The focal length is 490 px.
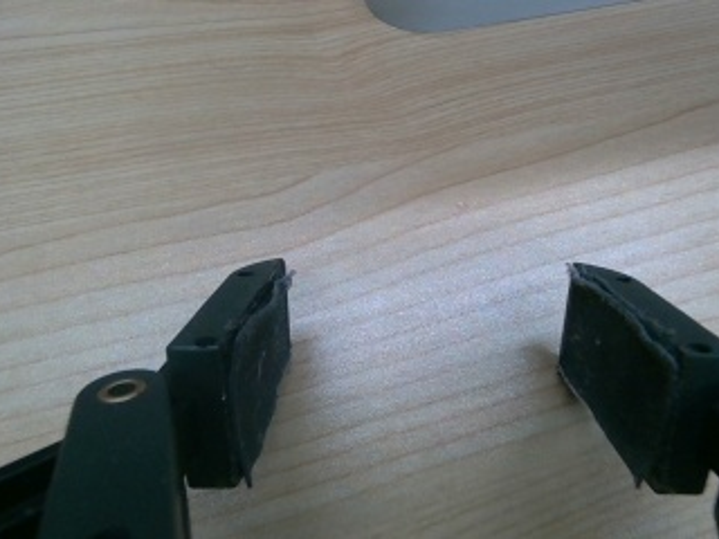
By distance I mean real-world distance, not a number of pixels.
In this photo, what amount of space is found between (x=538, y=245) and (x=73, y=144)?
0.133 metres

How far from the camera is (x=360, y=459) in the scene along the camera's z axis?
0.097 m

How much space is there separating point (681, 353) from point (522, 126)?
96mm

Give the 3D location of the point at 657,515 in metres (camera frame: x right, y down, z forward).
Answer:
(0.057, 0.047, 0.090)

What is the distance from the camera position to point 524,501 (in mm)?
92

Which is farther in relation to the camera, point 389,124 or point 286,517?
point 389,124

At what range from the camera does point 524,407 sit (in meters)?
0.101

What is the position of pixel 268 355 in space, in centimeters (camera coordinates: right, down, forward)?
(-1.5, 1.5, 8.2)

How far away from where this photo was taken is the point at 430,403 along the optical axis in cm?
10.3

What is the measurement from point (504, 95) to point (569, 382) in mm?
91

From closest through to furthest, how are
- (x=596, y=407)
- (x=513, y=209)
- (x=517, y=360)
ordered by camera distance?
(x=596, y=407)
(x=517, y=360)
(x=513, y=209)

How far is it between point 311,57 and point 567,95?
0.082m

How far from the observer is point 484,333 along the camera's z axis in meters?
0.110

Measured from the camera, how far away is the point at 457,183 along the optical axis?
0.432ft

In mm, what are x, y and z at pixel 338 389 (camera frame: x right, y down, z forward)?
(-4, 26, 105)

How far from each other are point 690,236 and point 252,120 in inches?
4.90

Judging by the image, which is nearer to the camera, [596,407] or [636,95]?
[596,407]

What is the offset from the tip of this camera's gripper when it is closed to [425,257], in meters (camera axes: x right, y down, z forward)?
(0.002, -0.011, 0.007)

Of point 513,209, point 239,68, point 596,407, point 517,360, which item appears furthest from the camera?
point 239,68

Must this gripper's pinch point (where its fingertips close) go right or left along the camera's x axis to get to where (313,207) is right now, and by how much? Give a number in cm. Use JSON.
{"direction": "left", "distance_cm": 2.6}

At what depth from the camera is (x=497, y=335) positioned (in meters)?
0.109

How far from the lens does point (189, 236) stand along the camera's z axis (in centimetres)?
12.6

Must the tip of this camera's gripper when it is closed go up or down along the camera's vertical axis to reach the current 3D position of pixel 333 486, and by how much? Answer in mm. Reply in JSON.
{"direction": "down", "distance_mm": 35}

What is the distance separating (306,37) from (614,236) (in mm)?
117

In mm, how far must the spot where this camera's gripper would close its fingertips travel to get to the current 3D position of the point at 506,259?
25

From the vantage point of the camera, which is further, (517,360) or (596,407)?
(517,360)

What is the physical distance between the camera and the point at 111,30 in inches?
6.69
